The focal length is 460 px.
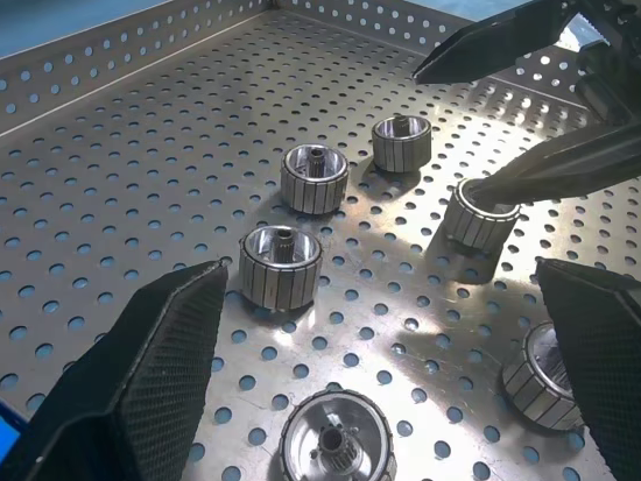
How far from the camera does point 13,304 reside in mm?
192

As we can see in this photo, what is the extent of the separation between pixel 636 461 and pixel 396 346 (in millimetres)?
125

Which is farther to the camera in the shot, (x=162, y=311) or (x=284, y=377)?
(x=284, y=377)

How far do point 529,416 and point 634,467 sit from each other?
11.1 centimetres

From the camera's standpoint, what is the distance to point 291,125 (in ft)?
1.006

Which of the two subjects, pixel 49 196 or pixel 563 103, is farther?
pixel 563 103

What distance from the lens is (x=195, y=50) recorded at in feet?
1.233

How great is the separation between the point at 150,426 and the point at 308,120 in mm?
270

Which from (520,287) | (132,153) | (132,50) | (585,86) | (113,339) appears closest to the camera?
(113,339)

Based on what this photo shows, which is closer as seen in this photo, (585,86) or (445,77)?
(585,86)

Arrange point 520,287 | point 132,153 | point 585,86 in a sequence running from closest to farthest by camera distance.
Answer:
1. point 585,86
2. point 520,287
3. point 132,153

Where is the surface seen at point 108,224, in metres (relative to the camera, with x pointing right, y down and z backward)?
(-0.105, -0.008, -0.229)

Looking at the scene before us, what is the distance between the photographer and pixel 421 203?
0.260 metres

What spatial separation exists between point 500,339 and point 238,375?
0.113 meters

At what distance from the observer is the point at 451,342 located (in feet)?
0.638

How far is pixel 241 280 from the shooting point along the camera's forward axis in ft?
0.644

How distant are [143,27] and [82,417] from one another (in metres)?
0.344

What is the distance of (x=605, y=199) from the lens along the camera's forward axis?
11.03 inches

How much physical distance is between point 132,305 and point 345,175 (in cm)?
16.8

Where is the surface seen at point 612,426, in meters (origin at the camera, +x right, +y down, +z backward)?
(0.048, 0.031, -0.073)

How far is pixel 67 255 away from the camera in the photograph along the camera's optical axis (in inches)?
8.38

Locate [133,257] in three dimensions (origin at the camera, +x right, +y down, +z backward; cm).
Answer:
(-8.7, 0.8, -21.5)

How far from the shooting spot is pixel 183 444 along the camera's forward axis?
0.079m
